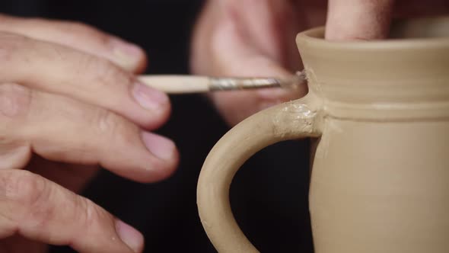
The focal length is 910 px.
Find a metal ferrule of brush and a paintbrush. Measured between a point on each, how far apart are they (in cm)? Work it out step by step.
Metal ferrule of brush: pixel (242, 83), depth ≈ 34.7 cm
Paintbrush: pixel (218, 83), depth ≈ 35.1 cm
Offset across the image ≈ 0.9 cm
Depth offset = 35.1 − 34.7 = 0.4 cm
Straight-line distance = √(offset across the image² + depth offset²) = √(0.9² + 0.4²) = 1.0 cm
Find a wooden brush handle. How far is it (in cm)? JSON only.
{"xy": [177, 83], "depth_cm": 35.7}
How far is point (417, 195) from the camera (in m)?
0.270
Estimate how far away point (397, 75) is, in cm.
26.6
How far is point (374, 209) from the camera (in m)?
0.275
